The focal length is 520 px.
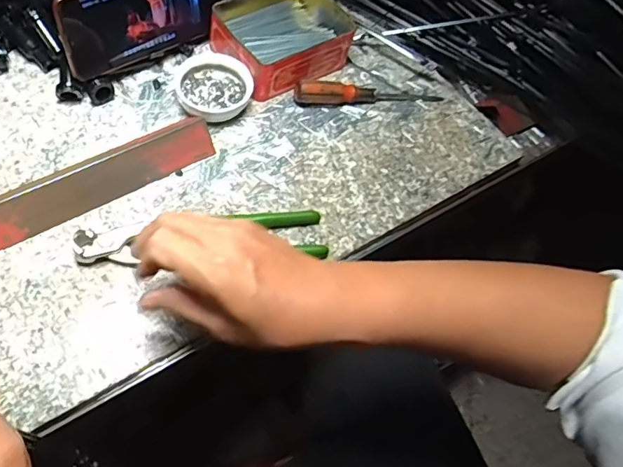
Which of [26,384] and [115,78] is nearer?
[26,384]

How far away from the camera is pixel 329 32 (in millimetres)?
551

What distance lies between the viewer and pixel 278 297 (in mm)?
301

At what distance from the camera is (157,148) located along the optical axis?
42.9 centimetres

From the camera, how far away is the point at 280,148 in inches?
19.08

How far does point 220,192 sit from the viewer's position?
1.471ft

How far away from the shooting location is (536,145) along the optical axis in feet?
1.945

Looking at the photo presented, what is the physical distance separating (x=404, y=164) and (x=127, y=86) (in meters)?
0.279

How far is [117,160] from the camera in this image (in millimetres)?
415

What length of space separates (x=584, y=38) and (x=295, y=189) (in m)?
0.337

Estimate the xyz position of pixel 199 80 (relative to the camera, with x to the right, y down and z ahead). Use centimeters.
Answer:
(-11.3, -15.4, 49.6)

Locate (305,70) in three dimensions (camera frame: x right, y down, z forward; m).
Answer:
(-0.009, -0.166, 0.519)

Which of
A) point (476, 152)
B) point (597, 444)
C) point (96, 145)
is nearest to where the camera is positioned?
point (597, 444)

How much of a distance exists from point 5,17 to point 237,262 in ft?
1.237

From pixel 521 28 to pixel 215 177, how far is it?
0.355m

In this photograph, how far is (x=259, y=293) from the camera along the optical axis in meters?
0.296

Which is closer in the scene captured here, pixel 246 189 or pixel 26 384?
pixel 26 384

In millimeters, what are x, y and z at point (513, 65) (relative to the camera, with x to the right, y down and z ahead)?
(203, -177, 575)

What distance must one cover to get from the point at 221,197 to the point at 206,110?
8.6 centimetres

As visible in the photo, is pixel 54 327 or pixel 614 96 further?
pixel 614 96

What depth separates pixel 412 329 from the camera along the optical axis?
32.7cm

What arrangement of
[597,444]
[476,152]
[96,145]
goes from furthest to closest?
[476,152] > [96,145] > [597,444]

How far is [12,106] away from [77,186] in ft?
0.417
